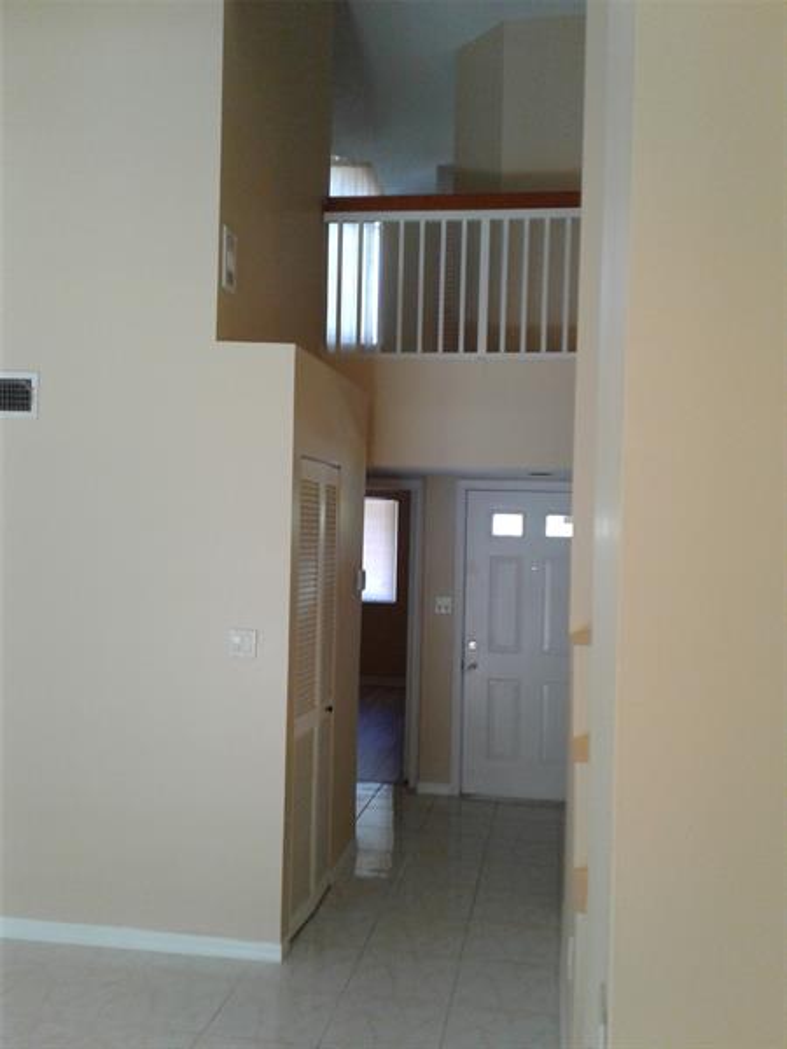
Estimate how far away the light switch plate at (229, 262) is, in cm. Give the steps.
Edge pixels: (228, 226), (228, 292)
Real span ≈ 28.1 cm
Span in the image = 292 - 226 = 66 px
Focal length ≈ 1000 px
Depth = focal length × real span / span in the image = 1000 × 28.1 / 66 = 425.8 cm
